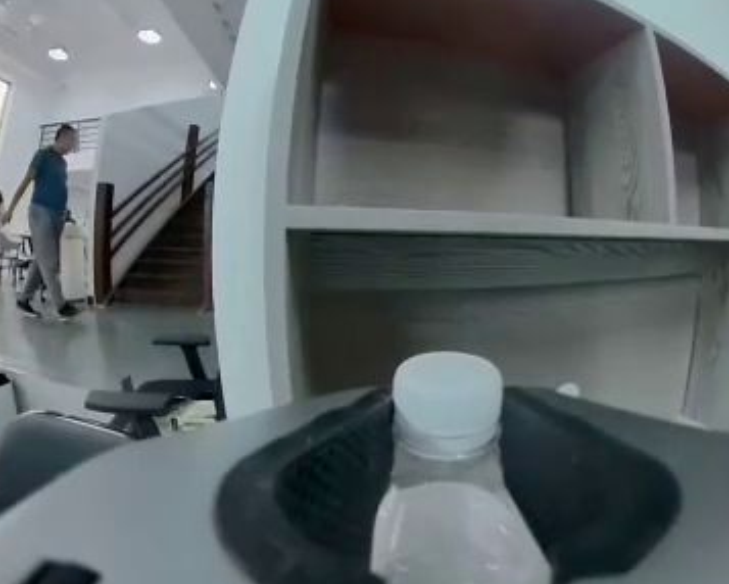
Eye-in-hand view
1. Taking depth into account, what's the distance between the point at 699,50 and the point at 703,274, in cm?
46.1
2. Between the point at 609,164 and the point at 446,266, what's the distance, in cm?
20.7
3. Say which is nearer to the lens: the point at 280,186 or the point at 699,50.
point at 280,186
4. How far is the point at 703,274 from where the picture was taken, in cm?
31.8
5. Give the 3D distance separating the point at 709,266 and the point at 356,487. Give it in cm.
60.2
